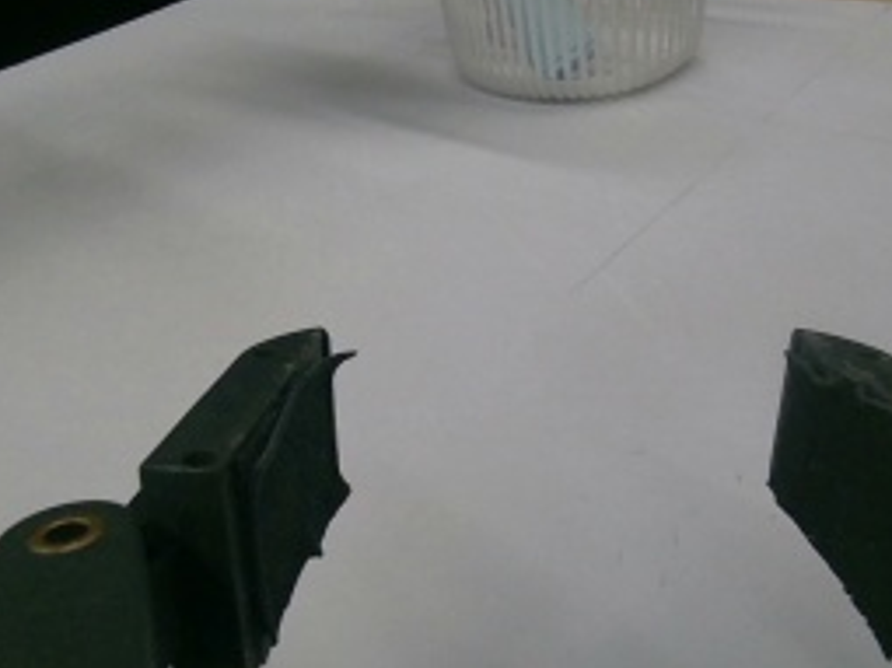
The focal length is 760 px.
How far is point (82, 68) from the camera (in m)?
0.492
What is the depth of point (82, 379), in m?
0.239
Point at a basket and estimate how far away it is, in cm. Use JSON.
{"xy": [568, 12], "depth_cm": 31.6}
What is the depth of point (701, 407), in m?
0.193
